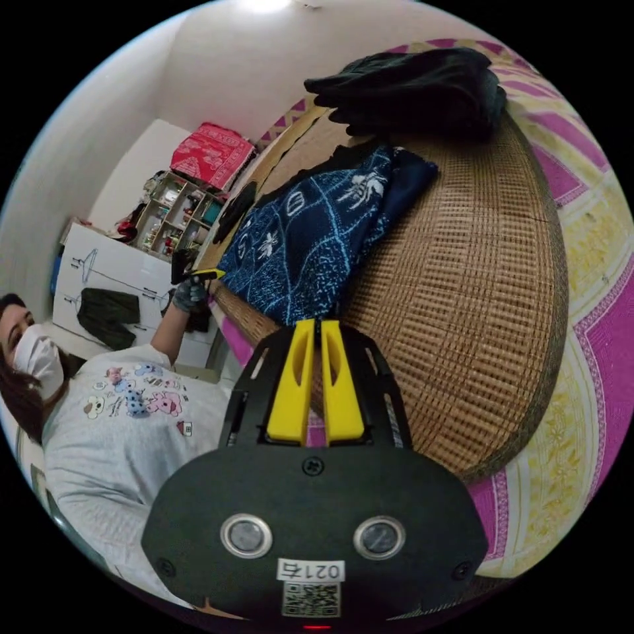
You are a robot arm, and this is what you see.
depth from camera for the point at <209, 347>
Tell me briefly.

2.62 meters or so.

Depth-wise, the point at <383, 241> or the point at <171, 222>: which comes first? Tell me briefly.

The point at <383, 241>.

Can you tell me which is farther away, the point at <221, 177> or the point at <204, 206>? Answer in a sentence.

It's the point at <204, 206>.

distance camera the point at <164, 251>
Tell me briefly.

Close to 2.10 meters.

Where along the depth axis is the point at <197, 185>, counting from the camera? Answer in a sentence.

The depth is 1.98 meters.

